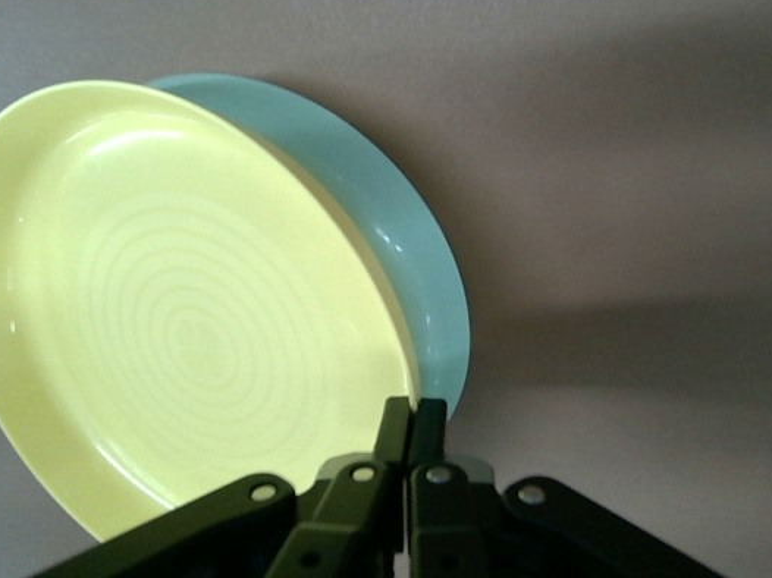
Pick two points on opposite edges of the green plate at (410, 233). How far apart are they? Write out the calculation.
Real size ~ 12.7 cm
Edges: (228, 74), (469, 349)
Size in pixels = sqrt((469 - 228)**2 + (349 - 74)**2) = 366 px
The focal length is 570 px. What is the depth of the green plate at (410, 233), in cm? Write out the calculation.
Distance = focal length * real size / size in pixels = 570 * 12.7 / 366 = 19.8 cm
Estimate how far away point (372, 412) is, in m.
0.191
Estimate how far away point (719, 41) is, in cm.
15.3
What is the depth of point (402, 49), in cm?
17.6
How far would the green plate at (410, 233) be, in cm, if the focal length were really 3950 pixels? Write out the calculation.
Distance = focal length * real size / size in pixels = 3950 * 12.7 / 366 = 137.1 cm
